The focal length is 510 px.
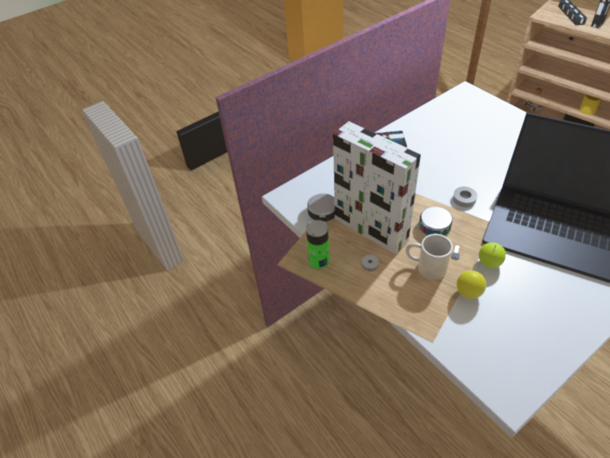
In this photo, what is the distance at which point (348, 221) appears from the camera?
4.492ft

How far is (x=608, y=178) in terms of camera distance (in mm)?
1316

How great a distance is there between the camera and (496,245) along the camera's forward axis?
122.6cm

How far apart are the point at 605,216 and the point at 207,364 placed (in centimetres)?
154.3

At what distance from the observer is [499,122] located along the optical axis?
165.2 centimetres

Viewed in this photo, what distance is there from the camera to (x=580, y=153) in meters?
1.324

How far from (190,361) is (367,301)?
3.820 feet

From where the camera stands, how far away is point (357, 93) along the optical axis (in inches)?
66.51

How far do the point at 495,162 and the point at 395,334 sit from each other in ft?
3.019

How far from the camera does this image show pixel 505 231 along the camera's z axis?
132.7cm

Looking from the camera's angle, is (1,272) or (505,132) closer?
(505,132)

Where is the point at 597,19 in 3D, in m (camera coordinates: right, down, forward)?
(1.350, -0.966, 2.344)

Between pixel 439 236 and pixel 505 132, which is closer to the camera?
pixel 439 236

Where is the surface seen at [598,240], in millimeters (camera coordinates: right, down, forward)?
(745, 28, 1290)

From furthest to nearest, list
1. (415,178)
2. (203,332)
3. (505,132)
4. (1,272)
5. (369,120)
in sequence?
(1,272) → (203,332) → (369,120) → (505,132) → (415,178)

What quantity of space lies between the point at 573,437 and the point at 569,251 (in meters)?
0.944

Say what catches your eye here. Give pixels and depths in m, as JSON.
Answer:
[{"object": "laptop", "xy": [557, 197], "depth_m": 1.389}, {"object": "mug", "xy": [429, 262], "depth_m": 1.212}, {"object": "box", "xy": [374, 185], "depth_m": 1.202}]

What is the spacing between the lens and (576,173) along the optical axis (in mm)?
1345
